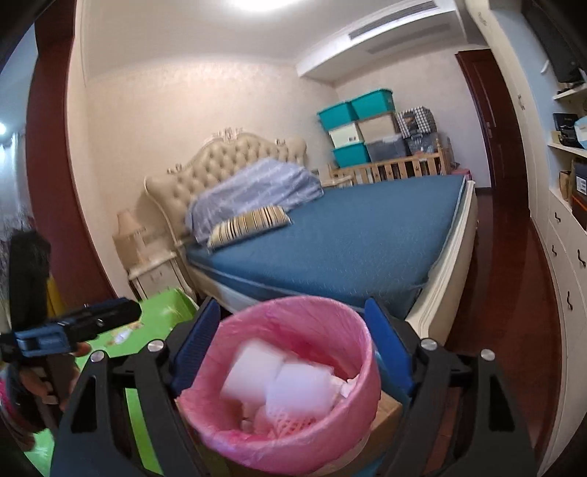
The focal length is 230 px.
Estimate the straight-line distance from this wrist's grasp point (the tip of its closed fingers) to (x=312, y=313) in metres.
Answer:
0.184

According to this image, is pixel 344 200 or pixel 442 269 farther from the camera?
pixel 344 200

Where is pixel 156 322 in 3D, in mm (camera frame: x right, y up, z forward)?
(-295, -174, 403)

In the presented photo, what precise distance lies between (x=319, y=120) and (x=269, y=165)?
1.808 metres

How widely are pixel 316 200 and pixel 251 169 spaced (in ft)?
2.182

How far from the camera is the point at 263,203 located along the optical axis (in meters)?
1.862

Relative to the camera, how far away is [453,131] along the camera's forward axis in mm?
2435

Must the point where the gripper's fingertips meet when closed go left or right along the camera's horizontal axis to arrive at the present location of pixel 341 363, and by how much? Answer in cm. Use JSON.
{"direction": "right", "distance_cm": 7.0}

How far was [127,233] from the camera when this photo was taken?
157.2cm

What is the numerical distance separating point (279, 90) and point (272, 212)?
95.47 inches

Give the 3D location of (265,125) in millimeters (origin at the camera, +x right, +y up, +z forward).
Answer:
(-359, 1497, 2640)

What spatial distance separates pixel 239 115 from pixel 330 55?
170.3 cm

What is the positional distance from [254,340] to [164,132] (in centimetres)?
239.7

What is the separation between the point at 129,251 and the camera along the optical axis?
5.470ft

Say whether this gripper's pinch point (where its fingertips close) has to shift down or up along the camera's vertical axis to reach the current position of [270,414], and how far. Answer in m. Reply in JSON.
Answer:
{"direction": "down", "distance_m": 0.142}

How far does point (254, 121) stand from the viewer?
254.2cm

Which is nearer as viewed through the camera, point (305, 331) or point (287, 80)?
point (305, 331)

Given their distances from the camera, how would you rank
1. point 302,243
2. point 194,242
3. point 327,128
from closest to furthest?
point 302,243
point 194,242
point 327,128

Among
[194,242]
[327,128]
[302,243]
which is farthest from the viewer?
[327,128]

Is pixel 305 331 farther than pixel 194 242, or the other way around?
pixel 194 242

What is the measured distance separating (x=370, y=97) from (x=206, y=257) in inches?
108.21

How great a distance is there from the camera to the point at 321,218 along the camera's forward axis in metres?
1.331

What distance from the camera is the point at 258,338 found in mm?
304

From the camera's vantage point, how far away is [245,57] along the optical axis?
2.365m

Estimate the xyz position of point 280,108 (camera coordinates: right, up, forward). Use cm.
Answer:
(-17.9, 185.9, 278.0)

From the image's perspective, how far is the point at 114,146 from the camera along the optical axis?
5.085 ft

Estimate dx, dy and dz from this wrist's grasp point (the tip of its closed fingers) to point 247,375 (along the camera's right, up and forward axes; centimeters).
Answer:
(-5.3, -11.7, 9.4)
